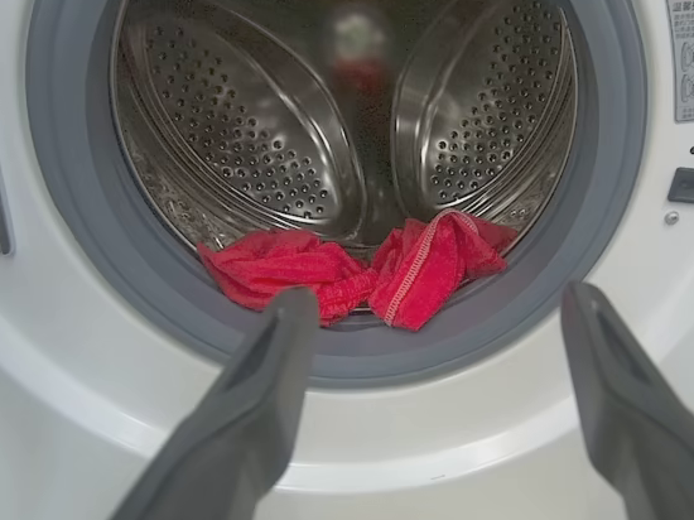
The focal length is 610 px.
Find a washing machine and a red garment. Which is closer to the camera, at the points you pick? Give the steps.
Washing machine: pixel (97, 15), depth: about 29.7 cm
Red garment: pixel (433, 255), depth: about 44.9 cm
Compare the depths: 29.7 < 44.9
Closer to the camera: washing machine
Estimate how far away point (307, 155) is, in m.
0.724
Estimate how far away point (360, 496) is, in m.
0.446
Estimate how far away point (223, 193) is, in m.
0.733
